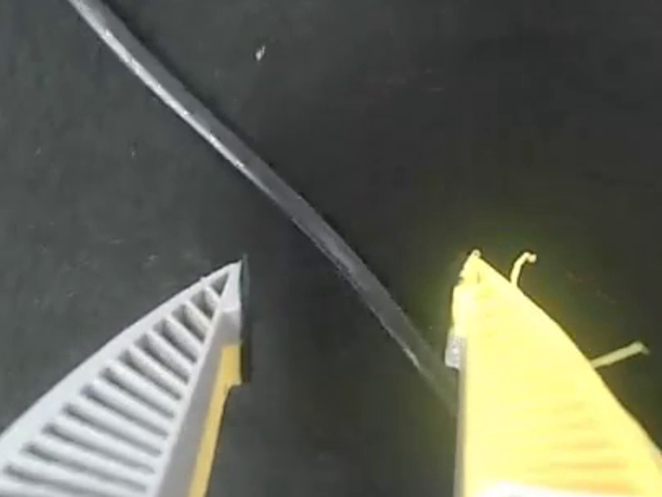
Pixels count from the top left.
**If I'm looking through this camera, how far away is the point at x=405, y=380?
Options: 328 mm | 154 mm**
154 mm

**Find the distance between the point at x=49, y=193 and the camera.
Options: 144 mm | 76 mm**
144 mm

**Checking: how far is the point at x=520, y=87 from the point at x=289, y=98?
Options: 49 mm | 29 mm**
49 mm

**distance camera the point at x=289, y=98
Options: 612 mm | 148 mm | 301 mm | 73 mm**
148 mm

**From this vantage point, how far off is the point at x=437, y=445?
Options: 292 mm | 156 mm**
156 mm

**Guess how far the point at x=520, y=87 is from the lens.
Options: 154 mm | 291 mm | 550 mm**
154 mm

